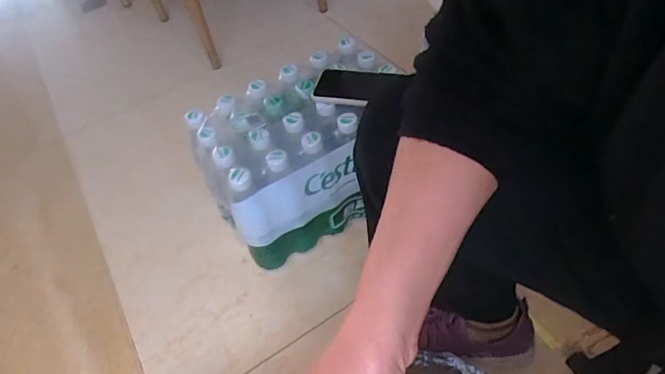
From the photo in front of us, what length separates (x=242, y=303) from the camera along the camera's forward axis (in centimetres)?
78.0

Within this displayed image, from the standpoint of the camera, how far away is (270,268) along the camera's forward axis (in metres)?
0.81

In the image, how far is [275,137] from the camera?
0.73 meters

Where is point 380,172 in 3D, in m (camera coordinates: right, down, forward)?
(0.049, -0.014, 0.459)

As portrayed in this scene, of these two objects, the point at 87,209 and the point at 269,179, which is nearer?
the point at 269,179

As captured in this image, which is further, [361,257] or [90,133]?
[90,133]

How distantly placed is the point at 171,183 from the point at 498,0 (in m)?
0.88

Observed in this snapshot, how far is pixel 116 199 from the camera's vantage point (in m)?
0.97

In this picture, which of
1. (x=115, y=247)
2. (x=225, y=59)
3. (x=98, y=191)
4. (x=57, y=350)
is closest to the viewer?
(x=57, y=350)

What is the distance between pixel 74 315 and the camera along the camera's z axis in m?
0.81

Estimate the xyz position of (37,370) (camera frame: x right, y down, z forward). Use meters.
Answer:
(-0.485, 0.301, 0.743)

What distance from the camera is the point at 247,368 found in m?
0.70

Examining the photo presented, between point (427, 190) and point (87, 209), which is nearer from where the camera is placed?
point (427, 190)

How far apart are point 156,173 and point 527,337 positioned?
83.2cm

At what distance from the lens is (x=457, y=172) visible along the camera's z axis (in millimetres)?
305

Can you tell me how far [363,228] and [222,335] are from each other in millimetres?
308

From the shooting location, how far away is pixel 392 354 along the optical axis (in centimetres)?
28.0

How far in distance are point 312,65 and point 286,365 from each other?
0.51 metres

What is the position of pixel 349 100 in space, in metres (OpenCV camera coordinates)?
(0.028, -0.141, 0.739)

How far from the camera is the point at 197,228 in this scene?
2.919ft

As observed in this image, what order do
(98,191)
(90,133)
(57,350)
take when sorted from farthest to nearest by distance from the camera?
(90,133), (98,191), (57,350)

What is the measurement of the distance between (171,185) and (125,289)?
0.26 meters

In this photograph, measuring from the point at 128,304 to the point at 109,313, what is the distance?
0.111 feet
